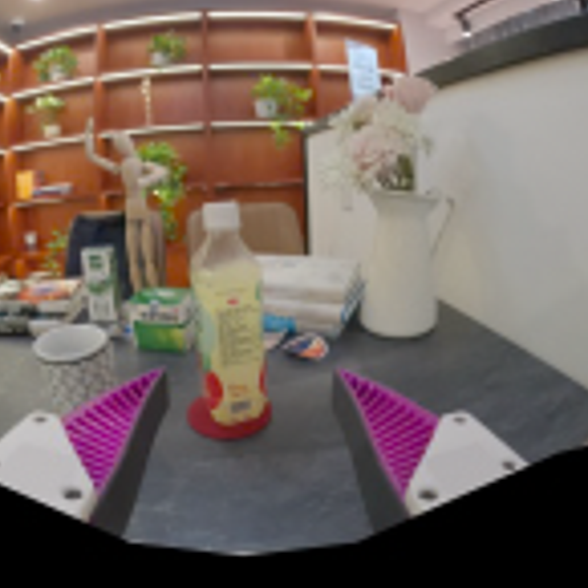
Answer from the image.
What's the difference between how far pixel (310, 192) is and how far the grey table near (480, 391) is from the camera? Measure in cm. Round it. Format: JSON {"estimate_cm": 110}
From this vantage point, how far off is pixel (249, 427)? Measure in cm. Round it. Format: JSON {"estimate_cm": 33}
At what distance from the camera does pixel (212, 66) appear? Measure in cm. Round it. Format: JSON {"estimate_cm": 204}
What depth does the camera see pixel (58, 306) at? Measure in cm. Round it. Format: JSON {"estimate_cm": 51}
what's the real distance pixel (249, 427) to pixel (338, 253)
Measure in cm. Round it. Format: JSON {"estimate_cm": 94}
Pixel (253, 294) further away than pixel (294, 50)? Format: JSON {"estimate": false}
